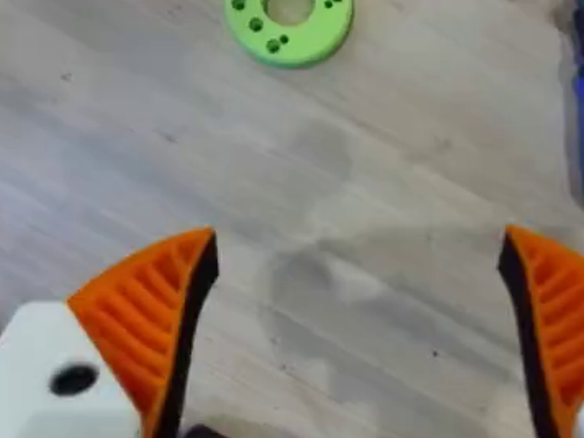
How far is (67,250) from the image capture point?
0.46 meters

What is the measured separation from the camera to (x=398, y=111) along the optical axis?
1.445 feet

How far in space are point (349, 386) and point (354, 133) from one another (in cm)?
18.9

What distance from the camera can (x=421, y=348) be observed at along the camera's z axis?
1.446 ft

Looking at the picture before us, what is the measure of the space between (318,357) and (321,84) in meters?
0.20

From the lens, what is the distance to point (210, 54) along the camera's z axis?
44.9cm

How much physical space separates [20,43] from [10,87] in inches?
1.32

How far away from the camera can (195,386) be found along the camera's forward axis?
1.482 feet

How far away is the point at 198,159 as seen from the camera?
0.45 m

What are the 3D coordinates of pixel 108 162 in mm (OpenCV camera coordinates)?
(-134, -42, 455)

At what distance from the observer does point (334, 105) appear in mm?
444

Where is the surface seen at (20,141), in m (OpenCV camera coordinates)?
(-0.199, -0.057, 0.459)

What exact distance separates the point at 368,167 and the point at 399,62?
8.2cm

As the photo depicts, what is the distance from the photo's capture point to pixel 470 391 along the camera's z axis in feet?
1.44

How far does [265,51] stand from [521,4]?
0.637ft

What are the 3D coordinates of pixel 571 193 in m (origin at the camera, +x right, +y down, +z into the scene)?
(0.210, -0.019, 0.433)

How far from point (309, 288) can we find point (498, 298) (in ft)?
0.46

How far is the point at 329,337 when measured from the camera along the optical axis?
44.5cm
